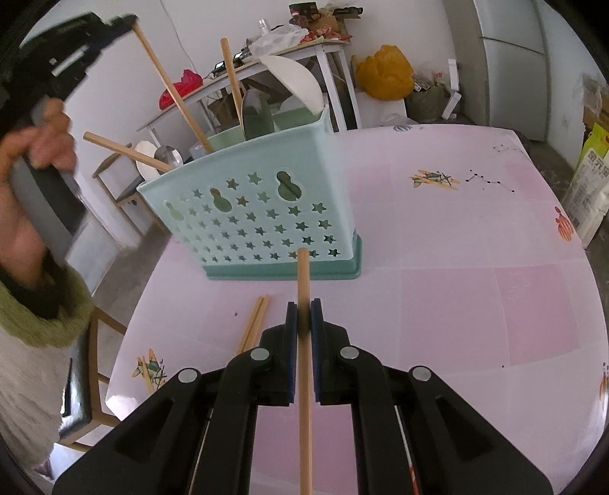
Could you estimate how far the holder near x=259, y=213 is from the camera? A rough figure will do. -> Around 18 centimeters
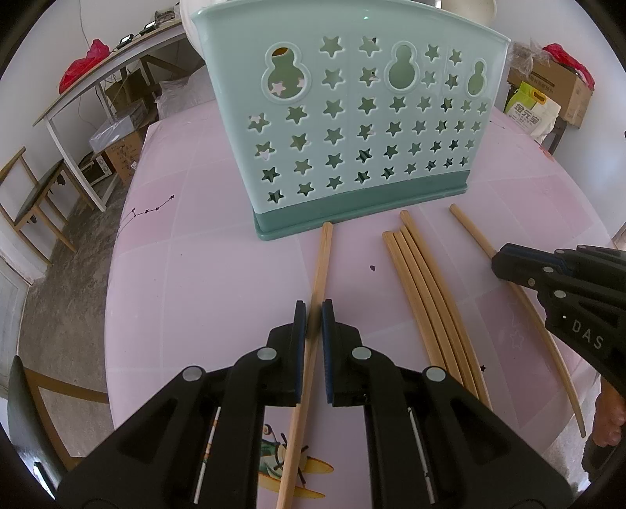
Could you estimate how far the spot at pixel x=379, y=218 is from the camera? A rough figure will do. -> Around 17 centimeters
